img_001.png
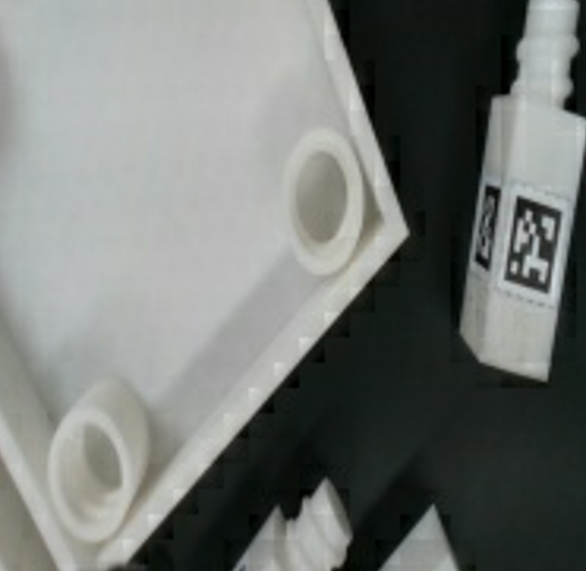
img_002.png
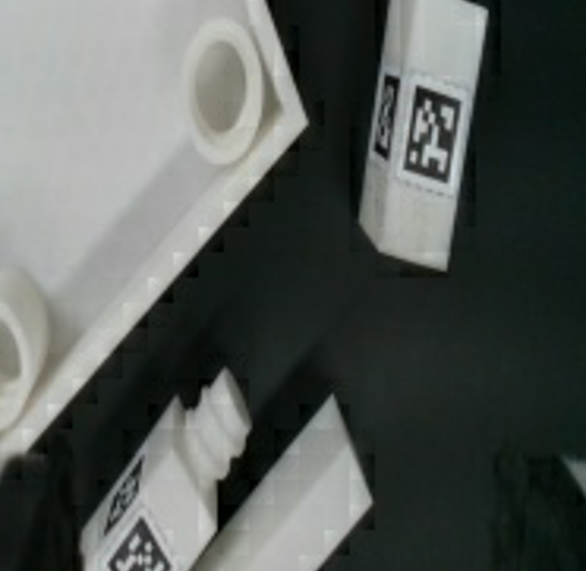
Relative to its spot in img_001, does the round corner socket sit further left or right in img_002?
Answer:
left
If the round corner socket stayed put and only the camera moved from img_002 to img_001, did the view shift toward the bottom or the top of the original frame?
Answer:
the top
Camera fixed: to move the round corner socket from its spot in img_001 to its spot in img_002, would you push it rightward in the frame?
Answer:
no
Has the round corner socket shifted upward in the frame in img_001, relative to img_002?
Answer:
no
